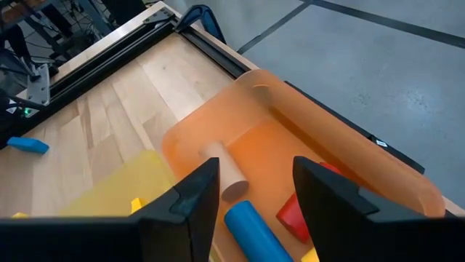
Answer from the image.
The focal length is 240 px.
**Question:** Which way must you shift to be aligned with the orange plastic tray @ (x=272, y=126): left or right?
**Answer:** From what I can see, right.

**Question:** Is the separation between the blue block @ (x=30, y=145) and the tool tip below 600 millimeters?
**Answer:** Yes.

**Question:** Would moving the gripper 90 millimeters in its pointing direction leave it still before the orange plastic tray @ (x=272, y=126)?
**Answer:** Yes.

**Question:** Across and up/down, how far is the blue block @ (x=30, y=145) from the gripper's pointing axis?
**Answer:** To line the gripper up with the blue block @ (x=30, y=145) in its own frame, it should move 340 millimeters to the left and 99 millimeters down.

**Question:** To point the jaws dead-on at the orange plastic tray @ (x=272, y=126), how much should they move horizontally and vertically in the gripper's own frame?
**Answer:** Move the gripper 34 millimeters to the right and 35 millimeters down.

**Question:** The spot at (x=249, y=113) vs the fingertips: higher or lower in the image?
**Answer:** In the image, the spot at (x=249, y=113) appears higher than the fingertips.

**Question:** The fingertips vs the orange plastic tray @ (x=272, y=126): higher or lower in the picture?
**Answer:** The fingertips are lower in the picture.

